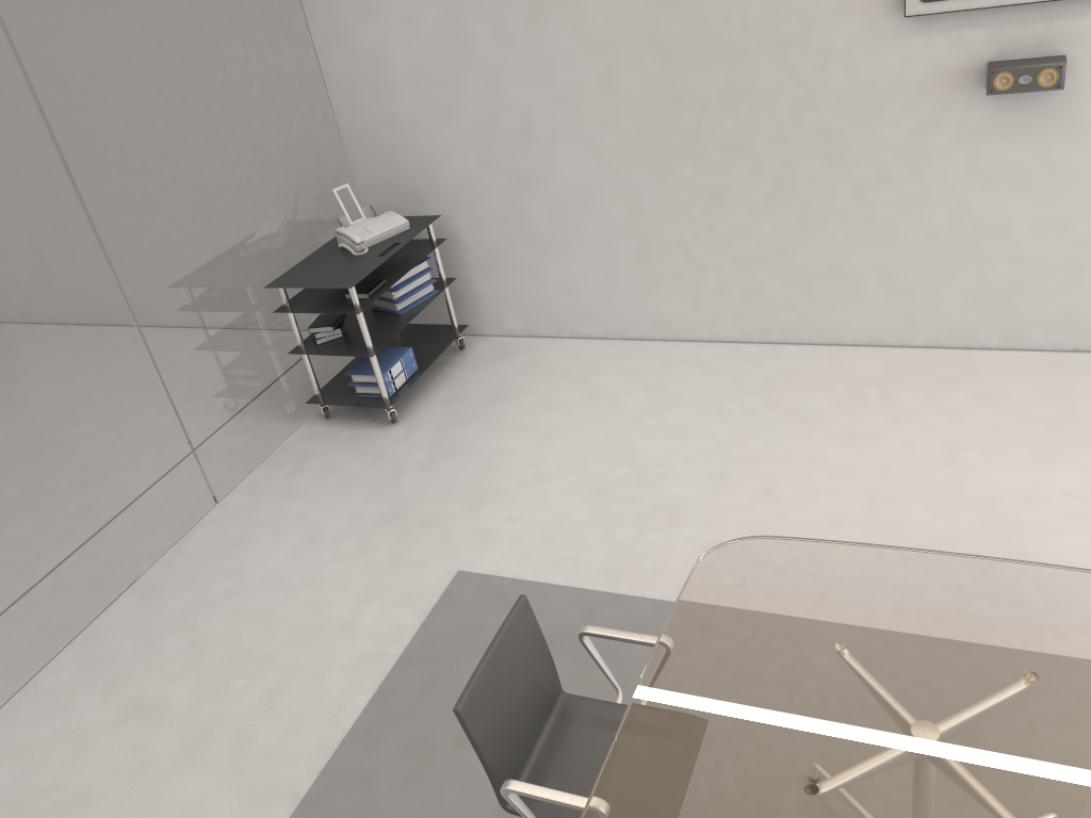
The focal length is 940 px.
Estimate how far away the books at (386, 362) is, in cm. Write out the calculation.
Edges: (347, 375), (413, 350)
Actual span: about 39.9 cm
Apparent span = sqrt((413 - 347)^2 + (375 - 350)^2) = 71 px
Depth = focal length * actual span / apparent span = 940 * 39.9 / 71 = 528.3 cm
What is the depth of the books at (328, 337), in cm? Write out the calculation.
Edges: (314, 339), (341, 330)
Actual span: about 16.2 cm
Apparent span = sqrt((341 - 314)^2 + (339 - 330)^2) = 28 px
Depth = focal length * actual span / apparent span = 940 * 16.2 / 28 = 543.9 cm
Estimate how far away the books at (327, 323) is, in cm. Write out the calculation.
Edges: (308, 327), (344, 322)
Actual span: about 20.1 cm
Apparent span = sqrt((344 - 308)^2 + (327 - 322)^2) = 36 px
Depth = focal length * actual span / apparent span = 940 * 20.1 / 36 = 524.8 cm
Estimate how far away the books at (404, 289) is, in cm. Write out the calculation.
Edges: (378, 298), (432, 270)
Actual span: about 35.4 cm
Apparent span = sqrt((432 - 378)^2 + (298 - 270)^2) = 61 px
Depth = focal length * actual span / apparent span = 940 * 35.4 / 61 = 545.5 cm
